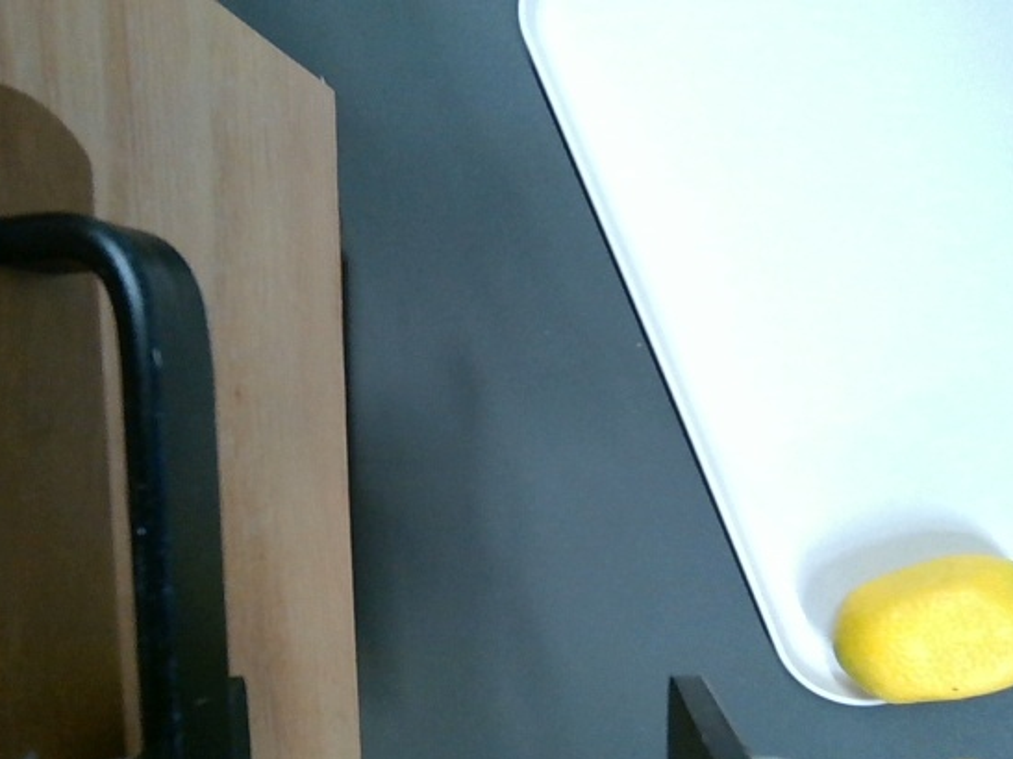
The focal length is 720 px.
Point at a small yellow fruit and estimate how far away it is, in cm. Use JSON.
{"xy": [950, 628], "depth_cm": 27.7}
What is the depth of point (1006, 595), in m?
0.275
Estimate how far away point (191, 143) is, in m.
0.183
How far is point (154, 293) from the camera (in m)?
0.105
